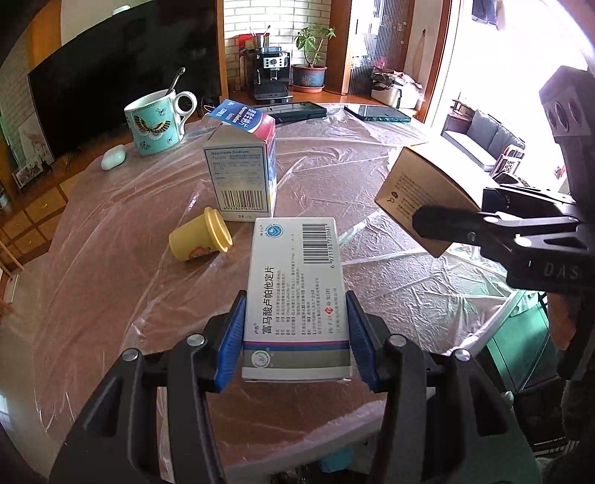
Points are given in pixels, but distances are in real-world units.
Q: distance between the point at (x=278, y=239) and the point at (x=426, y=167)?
Close to 3.9 inches.
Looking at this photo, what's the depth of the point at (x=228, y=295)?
The depth is 5.9 inches.
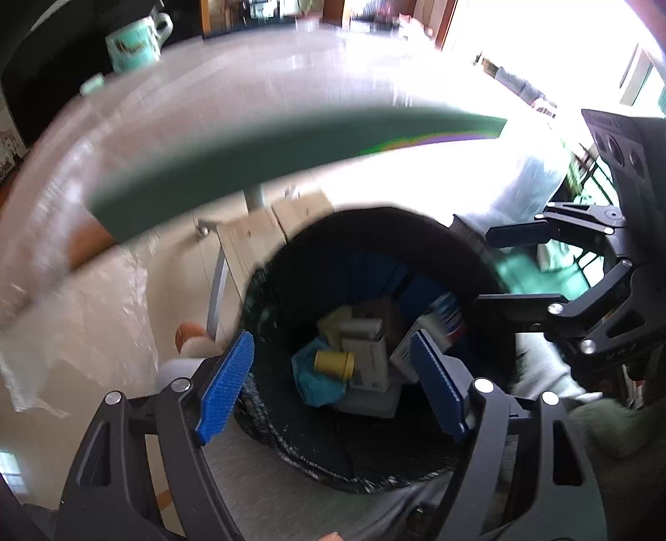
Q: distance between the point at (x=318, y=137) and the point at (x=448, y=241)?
Close to 6.6 inches.
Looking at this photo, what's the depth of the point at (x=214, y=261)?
The depth is 35.0 inches.
